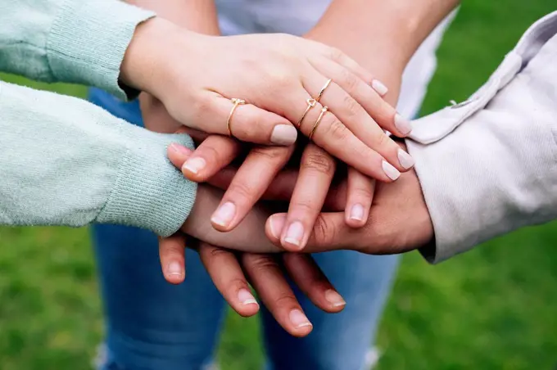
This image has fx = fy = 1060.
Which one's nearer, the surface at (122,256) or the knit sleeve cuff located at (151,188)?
The knit sleeve cuff located at (151,188)
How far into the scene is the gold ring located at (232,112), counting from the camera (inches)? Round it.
25 in
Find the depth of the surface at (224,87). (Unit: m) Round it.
0.63 m
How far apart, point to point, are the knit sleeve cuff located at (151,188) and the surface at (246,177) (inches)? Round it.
2 in
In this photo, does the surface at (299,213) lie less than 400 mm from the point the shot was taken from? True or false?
False
